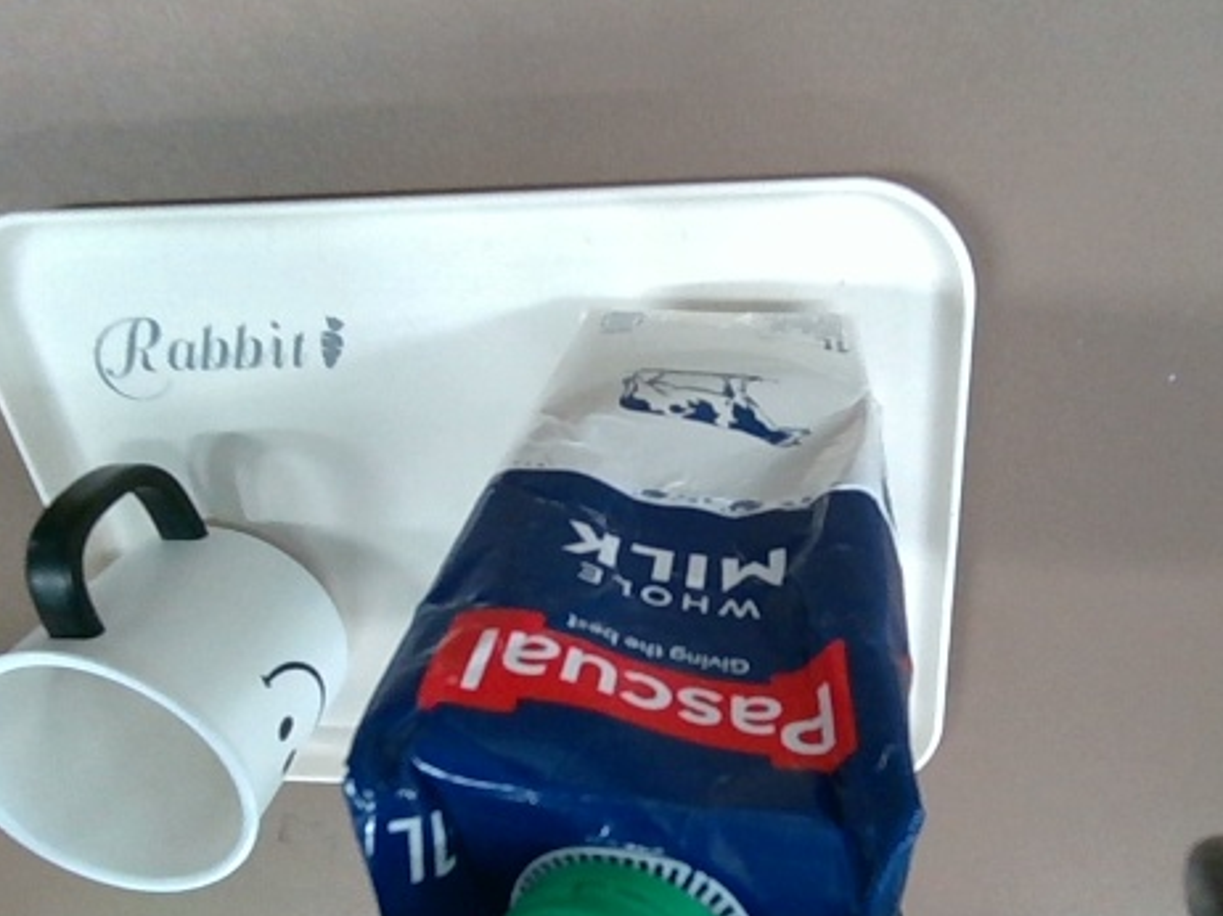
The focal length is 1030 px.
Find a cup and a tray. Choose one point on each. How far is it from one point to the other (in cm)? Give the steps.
Cup: pixel (125, 742), depth ~ 34.8 cm
Tray: pixel (332, 364), depth ~ 32.4 cm
Difference in the image plane ~ 14.8 cm
Depth difference = 34.8 - 32.4 = 2.4 cm
Total distance = sqrt(difference in the image plane**2 + depth difference**2) = sqrt(14.8**2 + 2.4**2) = 15.0 cm
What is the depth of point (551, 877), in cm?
9.8
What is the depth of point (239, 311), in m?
0.318
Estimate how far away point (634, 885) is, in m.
0.097
